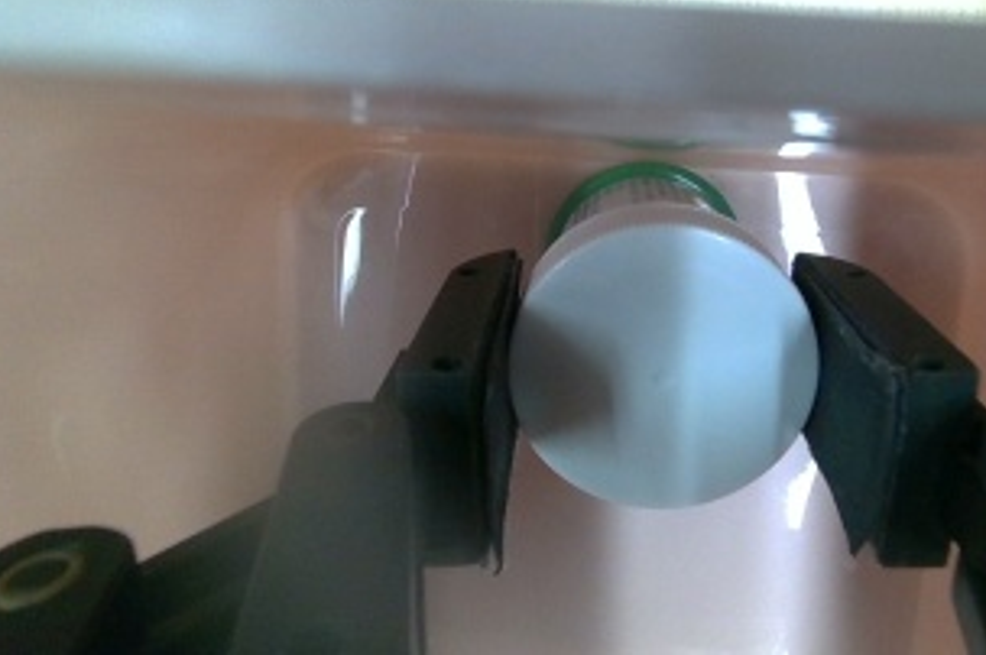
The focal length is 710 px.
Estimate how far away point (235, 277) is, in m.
0.158
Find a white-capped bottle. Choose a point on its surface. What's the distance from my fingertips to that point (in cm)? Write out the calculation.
Where the fingertips would meet: pixel (648, 306), depth ≈ 11.2 cm
White-capped bottle: pixel (663, 364), depth ≈ 8.1 cm
Ahead = object depth - fingertip depth = 8.1 - 11.2 = -3.1 cm
Right of the fingertips ≈ -0.1 cm
Down from the fingertips ≈ 0.5 cm
Total distance = sqrt(ahead^2 + right^2 + down^2) = sqrt((-3.1)^2 + (-0.1)^2 + 0.5^2) = 3.1 cm
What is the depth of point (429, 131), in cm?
15.0
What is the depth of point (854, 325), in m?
0.080
